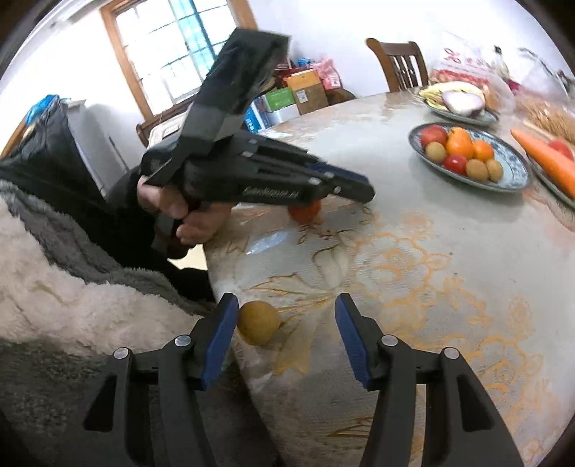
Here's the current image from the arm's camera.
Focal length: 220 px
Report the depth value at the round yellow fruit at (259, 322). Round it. about 12 centimeters
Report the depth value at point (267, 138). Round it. about 19 centimeters
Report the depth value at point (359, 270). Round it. about 15 centimeters
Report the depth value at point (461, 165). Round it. about 16 centimeters
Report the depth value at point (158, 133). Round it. about 126 centimeters
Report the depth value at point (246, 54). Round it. about 8 centimeters
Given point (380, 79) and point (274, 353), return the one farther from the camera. point (380, 79)
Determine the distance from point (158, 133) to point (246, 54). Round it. about 164 centimeters
